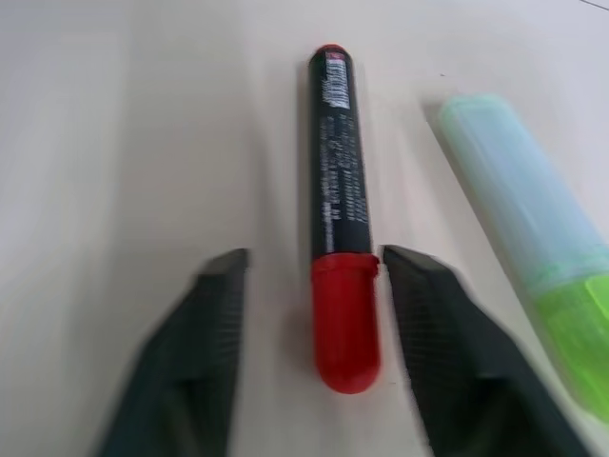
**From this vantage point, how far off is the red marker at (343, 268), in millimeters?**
roughly 99 mm

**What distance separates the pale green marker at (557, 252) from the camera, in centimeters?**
roughly 10.7 cm

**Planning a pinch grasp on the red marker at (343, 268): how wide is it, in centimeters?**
roughly 1.6 cm

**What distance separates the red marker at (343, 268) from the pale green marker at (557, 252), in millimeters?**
roughly 63 mm

